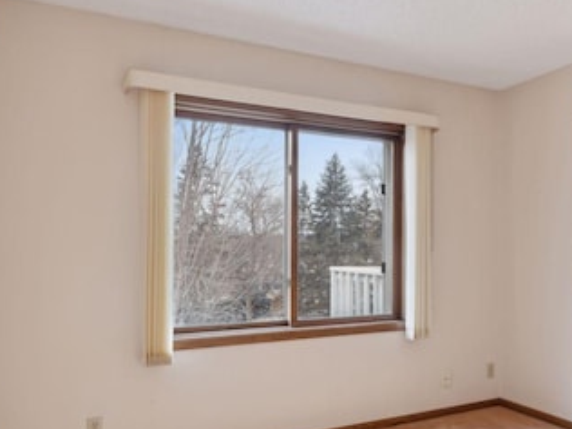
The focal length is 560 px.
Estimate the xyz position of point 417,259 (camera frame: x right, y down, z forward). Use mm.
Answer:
(917, 316, 3753)

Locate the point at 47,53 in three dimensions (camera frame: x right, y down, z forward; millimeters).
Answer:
(-1166, -802, 3113)

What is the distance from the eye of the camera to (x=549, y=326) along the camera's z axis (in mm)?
3705

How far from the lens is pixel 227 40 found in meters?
3.48

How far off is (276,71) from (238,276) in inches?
50.8

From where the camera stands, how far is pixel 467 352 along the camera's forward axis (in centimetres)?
402

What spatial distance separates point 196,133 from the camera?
347cm

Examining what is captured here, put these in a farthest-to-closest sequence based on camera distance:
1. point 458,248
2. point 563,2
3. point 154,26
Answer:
point 458,248
point 154,26
point 563,2

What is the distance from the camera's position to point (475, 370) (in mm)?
4037

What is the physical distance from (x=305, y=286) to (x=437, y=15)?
183cm

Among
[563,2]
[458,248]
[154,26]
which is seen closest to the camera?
[563,2]

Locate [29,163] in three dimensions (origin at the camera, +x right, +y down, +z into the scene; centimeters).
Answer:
(-124, -24, 305)

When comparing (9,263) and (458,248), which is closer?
(9,263)

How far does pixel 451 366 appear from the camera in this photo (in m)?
3.96

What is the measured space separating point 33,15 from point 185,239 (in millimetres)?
1354

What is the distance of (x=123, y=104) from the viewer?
127 inches

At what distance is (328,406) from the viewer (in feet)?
11.7

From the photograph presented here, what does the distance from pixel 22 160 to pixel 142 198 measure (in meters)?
0.57

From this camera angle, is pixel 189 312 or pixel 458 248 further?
pixel 458 248

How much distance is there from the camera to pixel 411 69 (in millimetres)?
3865

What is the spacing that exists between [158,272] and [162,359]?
0.47 metres

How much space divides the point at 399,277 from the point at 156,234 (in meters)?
1.73

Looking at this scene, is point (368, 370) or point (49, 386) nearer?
point (49, 386)
